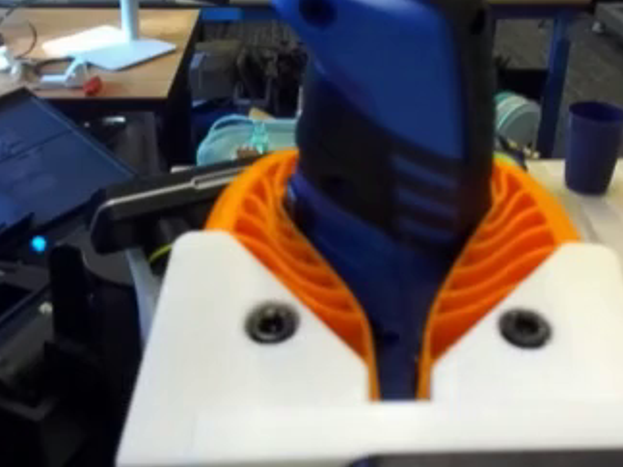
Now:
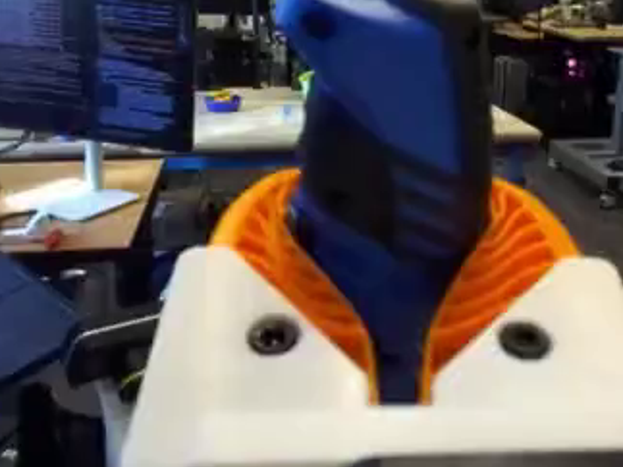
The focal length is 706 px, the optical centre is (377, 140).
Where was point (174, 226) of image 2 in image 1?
[211, 77]
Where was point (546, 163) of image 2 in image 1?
[591, 27]
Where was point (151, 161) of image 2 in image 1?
[187, 11]
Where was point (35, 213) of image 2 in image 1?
[73, 60]
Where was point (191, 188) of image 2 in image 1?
[228, 39]
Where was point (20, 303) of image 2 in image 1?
[60, 150]
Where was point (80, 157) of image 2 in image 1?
[115, 5]
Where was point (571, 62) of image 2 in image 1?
out of view
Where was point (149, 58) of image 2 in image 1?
out of view
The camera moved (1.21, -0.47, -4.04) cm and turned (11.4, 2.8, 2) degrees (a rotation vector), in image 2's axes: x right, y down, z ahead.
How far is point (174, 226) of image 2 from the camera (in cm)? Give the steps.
In image 1: (211, 77)
Lens distortion: small
Corrected for the turn = (211, 77) rotated by (-11.4, -2.8, -2) degrees = (174, 225)
Disparity in y = 225 − 226 = -1 px, too small to triangulate
Depth ≈ 278.3 cm
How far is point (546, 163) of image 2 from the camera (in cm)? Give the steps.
In image 1: (591, 27)
Lens distortion: small
Corrected for the turn = (591, 27) rotated by (-11.4, -2.8, -2) degrees = (550, 162)
Disparity in x = 550 − 546 = 4 px, too small to triangulate
Depth ≈ 491.3 cm
